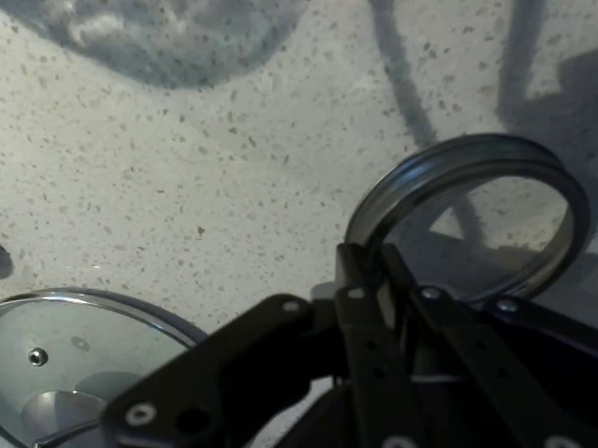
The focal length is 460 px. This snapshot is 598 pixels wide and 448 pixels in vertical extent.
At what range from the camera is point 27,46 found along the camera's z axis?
0.558 ft

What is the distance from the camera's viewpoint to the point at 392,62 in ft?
0.536

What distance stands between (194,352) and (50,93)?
0.447 feet

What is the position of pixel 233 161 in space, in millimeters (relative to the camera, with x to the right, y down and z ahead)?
(-27, -26, 189)

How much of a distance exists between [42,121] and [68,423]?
0.595 feet

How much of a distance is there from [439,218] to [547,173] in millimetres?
43

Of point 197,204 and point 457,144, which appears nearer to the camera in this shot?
point 457,144

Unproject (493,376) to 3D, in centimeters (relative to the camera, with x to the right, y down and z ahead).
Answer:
(3.7, 2.9, 8.9)

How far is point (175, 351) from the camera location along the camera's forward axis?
24.6 cm

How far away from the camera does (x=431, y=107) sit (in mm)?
171

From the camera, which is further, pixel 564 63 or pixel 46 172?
pixel 46 172

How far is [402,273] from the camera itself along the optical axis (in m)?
0.142

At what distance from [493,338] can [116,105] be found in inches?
6.19

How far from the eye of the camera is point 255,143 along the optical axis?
184 mm

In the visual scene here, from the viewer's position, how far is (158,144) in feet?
0.614

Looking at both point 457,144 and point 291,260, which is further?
point 291,260

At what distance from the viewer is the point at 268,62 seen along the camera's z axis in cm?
16.7
